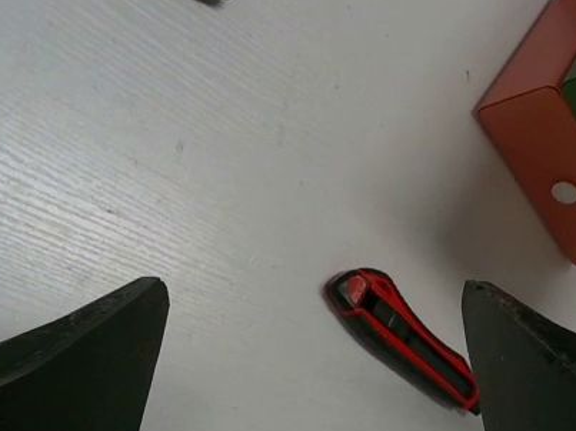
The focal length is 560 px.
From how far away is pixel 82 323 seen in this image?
113 millimetres

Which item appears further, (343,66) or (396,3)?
(396,3)

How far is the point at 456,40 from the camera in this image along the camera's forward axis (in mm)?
445

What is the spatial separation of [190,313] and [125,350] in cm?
17.4

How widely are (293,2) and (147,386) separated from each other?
0.932 ft

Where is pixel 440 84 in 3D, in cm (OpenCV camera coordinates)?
(11.9, -10.1, 42.8)

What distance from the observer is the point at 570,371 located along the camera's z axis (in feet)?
0.266

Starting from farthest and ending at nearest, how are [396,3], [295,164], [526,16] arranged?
[526,16]
[396,3]
[295,164]

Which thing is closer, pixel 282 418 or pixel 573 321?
pixel 282 418

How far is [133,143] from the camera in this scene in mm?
293

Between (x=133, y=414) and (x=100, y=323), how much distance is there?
30mm

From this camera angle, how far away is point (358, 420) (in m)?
0.347

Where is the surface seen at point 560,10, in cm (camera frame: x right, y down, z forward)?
(24.4, -18.4, 48.5)

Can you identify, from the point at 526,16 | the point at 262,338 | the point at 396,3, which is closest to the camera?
the point at 262,338

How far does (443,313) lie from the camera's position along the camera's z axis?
15.73 inches

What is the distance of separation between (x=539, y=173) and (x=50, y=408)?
1.420ft

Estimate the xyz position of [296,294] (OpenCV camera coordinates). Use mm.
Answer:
(6, 47, 333)

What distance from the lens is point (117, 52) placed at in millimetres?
294

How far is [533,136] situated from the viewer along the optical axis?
42.2cm

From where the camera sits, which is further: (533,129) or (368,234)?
(533,129)

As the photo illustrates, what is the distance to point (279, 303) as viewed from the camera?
0.327m

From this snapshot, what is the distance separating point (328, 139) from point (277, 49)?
2.49 inches

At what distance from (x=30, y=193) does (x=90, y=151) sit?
34mm
